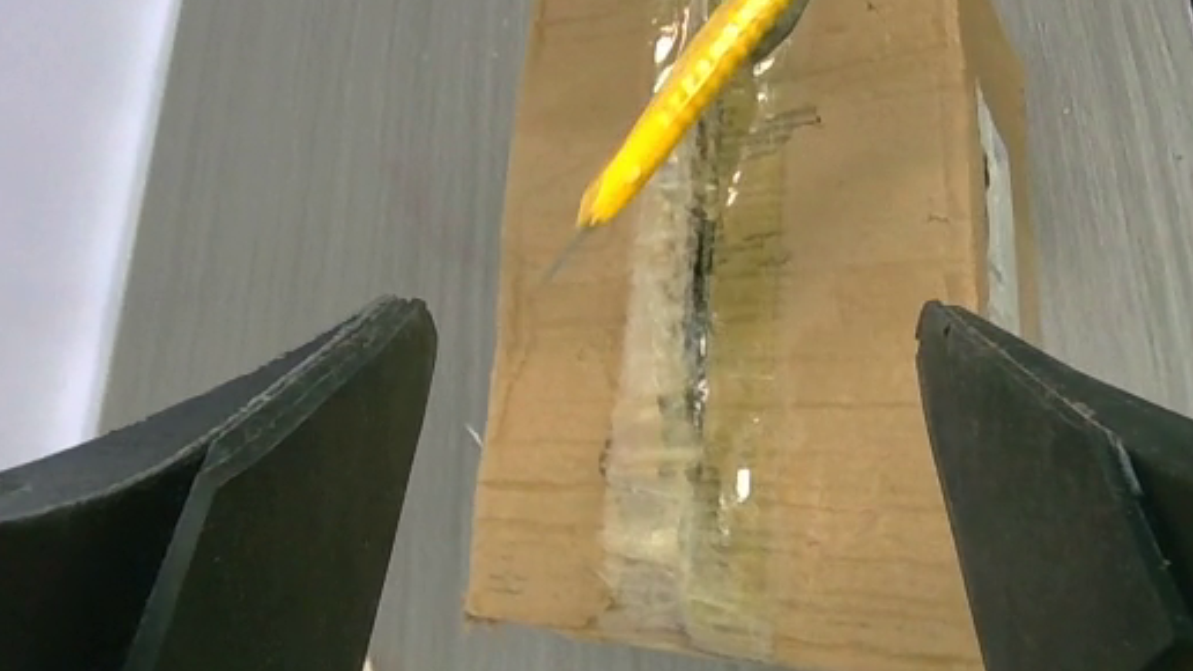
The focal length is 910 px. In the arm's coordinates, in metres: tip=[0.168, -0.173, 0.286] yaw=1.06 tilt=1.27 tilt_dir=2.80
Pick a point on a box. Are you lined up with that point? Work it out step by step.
Box: at (708, 480)
Spot straight below the gripper: (851, 402)
Gap right in the picture ≈ -0.039 m
Gap up in the picture ≈ -0.018 m
Picture right, in the arm's axes = (cos(yaw), sin(yaw)) = (cos(1.06), sin(1.06)) = (0.489, 0.872)
Picture up, in the arm's axes = (-sin(yaw), cos(yaw)) = (-0.872, 0.489)
Move = gap right × picture right + gap up × picture up = -0.039 × (0.489, 0.872) + (-0.018) × (-0.872, 0.489) = (-0.003, -0.043) m
Target = tip + move = (0.168, -0.173) + (-0.003, -0.043) = (0.165, -0.216) m
Distance to move = √((-0.003)² + (-0.043)²) = 0.043 m
Lined up (within 0.02 m)? 0.043 ≥ 0.02, so no
